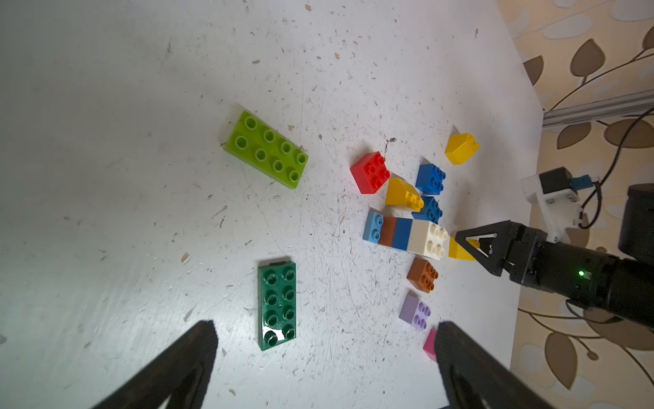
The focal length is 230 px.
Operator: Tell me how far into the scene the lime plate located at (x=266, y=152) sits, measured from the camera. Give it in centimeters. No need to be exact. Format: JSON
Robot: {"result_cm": 18}
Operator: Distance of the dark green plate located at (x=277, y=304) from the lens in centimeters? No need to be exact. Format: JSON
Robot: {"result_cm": 19}
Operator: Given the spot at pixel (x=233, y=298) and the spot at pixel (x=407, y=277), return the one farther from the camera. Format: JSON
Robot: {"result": "spot at pixel (x=407, y=277)"}
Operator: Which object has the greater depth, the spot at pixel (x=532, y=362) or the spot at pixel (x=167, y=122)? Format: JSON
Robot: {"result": "spot at pixel (x=532, y=362)"}
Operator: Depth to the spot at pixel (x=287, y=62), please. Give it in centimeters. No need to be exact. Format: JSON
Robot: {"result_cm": 20}
